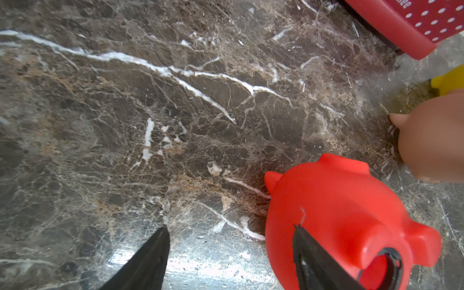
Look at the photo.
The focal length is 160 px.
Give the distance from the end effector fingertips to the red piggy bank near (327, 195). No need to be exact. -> Roughly 3 inches.
